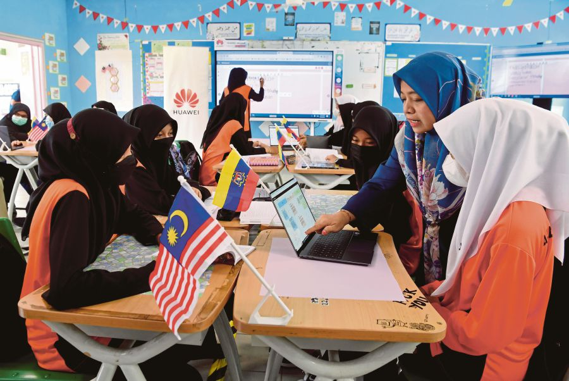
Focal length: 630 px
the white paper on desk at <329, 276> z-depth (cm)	177.8
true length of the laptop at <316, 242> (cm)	37.2
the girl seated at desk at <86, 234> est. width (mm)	385
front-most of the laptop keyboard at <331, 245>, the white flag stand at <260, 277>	white flag stand
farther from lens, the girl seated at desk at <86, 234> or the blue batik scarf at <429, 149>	blue batik scarf
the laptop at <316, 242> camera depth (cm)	205.1
